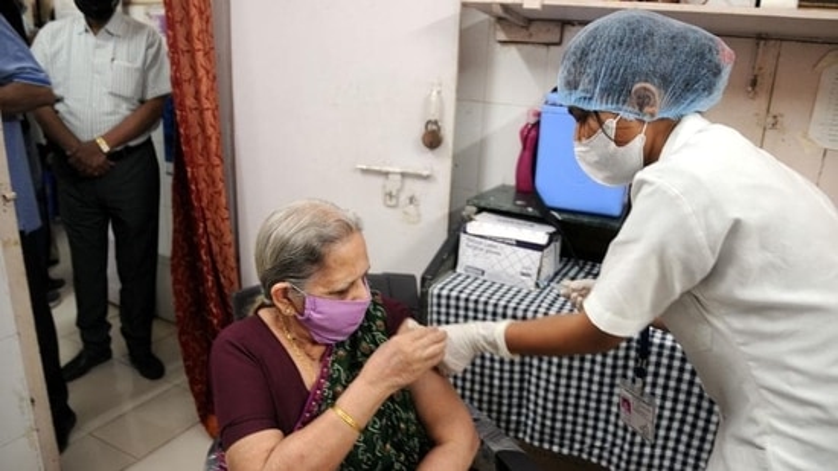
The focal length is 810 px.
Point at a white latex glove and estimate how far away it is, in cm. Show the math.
Pixel: (473, 343)
Endpoints: (439, 365), (511, 322)
Apparent size = √((511 - 439)² + (365 - 322)²) = 84 px
True size ≈ 14.3 cm
Depth = focal length · true size / apparent size = 810 · 14.3 / 84 = 137.9 cm
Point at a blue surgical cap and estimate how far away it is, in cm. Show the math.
Pixel: (643, 67)
Endpoints: (559, 67), (732, 66)
Apparent size = √((732 - 559)² + (67 - 66)²) = 173 px
True size ≈ 25.7 cm
Depth = focal length · true size / apparent size = 810 · 25.7 / 173 = 120.3 cm
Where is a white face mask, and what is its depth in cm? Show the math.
Pixel: (610, 156)
Endpoints: (575, 153), (642, 157)
Apparent size = √((642 - 575)² + (157 - 153)²) = 67 px
True size ≈ 10.6 cm
Depth = focal length · true size / apparent size = 810 · 10.6 / 67 = 128.1 cm
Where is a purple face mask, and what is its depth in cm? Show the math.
Pixel: (332, 316)
Endpoints: (299, 319), (366, 311)
Apparent size = √((366 - 299)² + (319 - 311)²) = 67 px
True size ≈ 11.1 cm
Depth = focal length · true size / apparent size = 810 · 11.1 / 67 = 134.2 cm
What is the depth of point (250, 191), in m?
2.354
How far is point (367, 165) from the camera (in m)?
2.144
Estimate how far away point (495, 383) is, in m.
1.759
